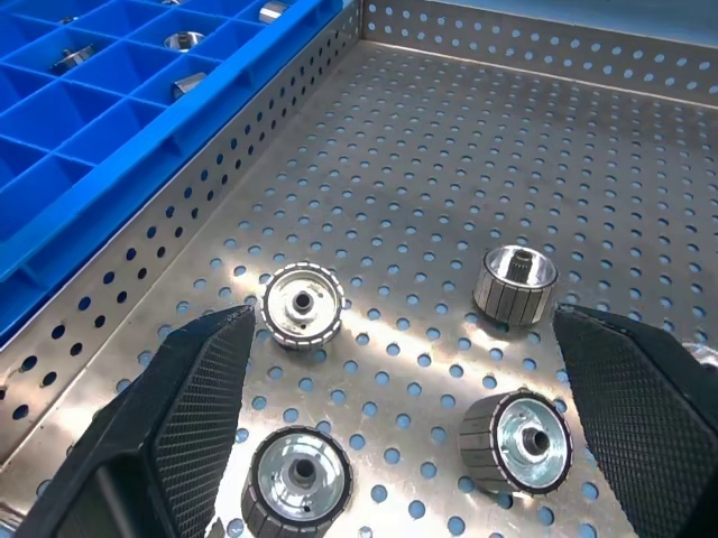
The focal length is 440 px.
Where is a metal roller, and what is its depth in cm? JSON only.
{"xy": [517, 277], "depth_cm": 22.6}
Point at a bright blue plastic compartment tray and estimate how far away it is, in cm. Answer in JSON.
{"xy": [95, 137], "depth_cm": 26.1}
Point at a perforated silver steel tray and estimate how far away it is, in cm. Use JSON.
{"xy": [389, 161], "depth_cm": 32.4}
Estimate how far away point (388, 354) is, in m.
0.229
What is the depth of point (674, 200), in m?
0.298
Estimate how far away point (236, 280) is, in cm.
25.4
